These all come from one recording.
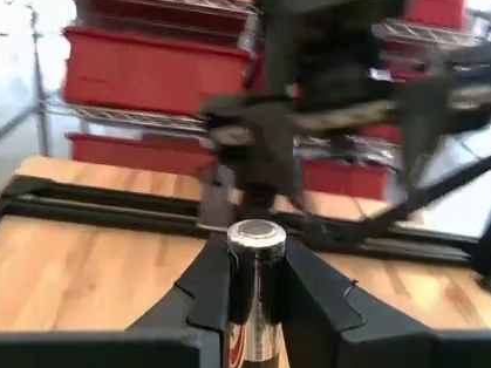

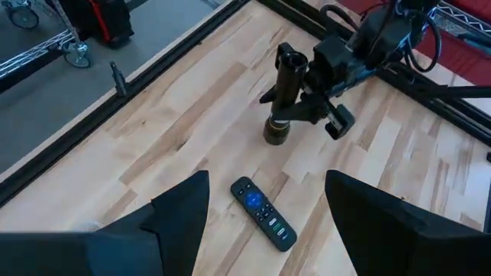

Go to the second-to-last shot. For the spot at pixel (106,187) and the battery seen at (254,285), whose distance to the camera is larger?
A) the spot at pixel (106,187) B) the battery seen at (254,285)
A
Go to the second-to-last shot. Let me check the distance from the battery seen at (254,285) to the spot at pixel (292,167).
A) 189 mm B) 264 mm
A
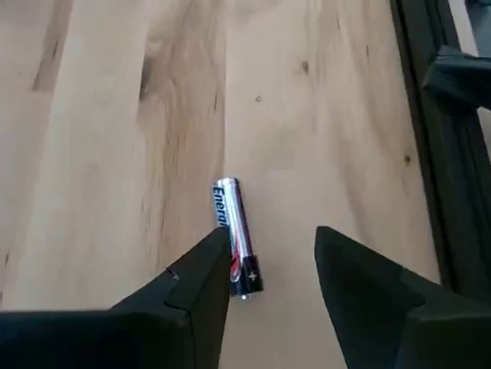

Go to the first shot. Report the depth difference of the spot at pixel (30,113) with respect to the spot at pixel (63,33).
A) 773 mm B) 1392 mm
B
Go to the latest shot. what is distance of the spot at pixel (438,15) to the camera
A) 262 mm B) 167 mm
B
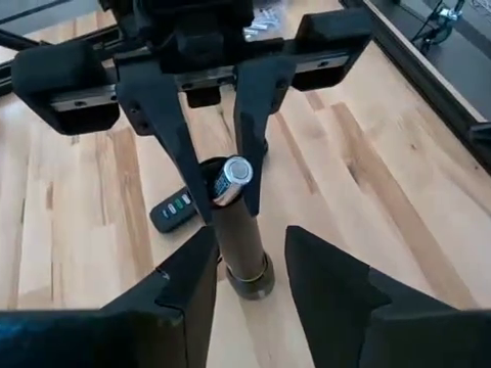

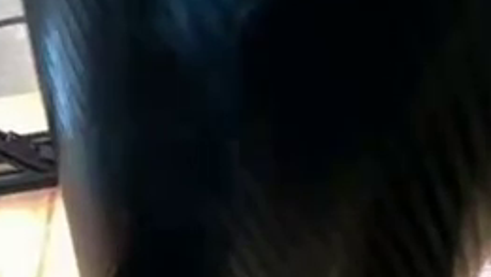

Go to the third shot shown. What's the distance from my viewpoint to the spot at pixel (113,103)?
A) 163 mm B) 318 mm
A
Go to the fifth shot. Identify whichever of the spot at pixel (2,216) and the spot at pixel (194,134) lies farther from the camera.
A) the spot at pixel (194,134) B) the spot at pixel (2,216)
B
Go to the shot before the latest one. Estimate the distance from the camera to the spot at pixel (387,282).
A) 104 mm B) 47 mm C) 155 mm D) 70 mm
D
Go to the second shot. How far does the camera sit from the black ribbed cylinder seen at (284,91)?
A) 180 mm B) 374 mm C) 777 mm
B
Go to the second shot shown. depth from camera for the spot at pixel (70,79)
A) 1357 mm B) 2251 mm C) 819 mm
A
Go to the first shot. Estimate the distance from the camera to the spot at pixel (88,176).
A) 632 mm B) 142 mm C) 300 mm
A
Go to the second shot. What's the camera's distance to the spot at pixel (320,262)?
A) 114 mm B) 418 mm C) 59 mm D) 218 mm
B
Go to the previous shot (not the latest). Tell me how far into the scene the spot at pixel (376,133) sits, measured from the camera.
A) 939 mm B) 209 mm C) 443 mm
C
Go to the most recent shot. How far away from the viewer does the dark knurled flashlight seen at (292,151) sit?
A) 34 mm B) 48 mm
B
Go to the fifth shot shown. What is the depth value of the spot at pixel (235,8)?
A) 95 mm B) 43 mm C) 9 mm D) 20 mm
B
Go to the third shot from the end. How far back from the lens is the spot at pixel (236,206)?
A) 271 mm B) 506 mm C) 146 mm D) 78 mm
C
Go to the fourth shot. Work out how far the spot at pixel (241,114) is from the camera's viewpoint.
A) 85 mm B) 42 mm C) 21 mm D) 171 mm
D
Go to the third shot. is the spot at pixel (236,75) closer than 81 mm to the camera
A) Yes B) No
B
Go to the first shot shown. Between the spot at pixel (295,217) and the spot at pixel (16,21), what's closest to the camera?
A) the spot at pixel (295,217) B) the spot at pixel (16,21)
A
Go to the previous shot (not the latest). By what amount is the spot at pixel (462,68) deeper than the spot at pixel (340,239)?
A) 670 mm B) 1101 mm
B
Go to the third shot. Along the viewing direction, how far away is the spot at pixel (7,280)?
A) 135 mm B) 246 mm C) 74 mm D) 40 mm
A
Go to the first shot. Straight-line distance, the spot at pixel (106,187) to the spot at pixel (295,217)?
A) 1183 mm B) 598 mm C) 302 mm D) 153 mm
C
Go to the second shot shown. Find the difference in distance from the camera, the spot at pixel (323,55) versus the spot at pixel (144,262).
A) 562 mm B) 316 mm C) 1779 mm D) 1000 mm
B
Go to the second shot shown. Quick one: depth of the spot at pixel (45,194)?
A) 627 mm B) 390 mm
B
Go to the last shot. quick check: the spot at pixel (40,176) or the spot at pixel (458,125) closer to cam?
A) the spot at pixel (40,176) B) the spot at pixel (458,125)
B
